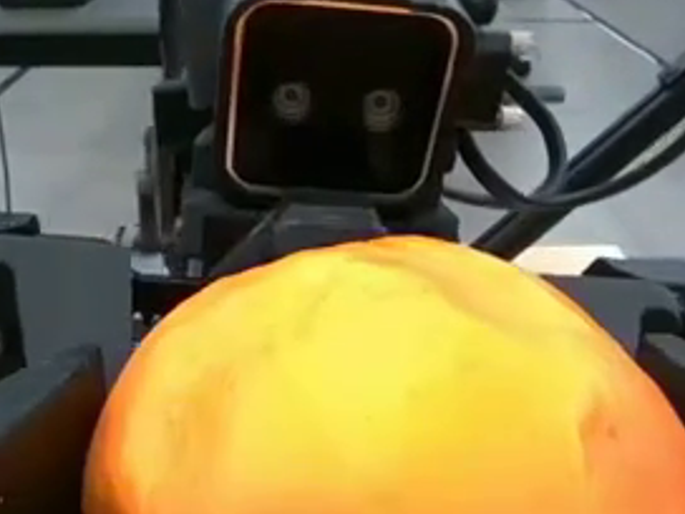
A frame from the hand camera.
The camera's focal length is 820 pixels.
From the look of it, the surface at (293, 381) is 3 inches from the camera.
From the look of it, the surface at (580, 409) is 3 inches from the camera.
From the look of it, the surface at (552, 411) is 3 inches from the camera.
From the look of it, the surface at (580, 366) is 3 inches from the camera.
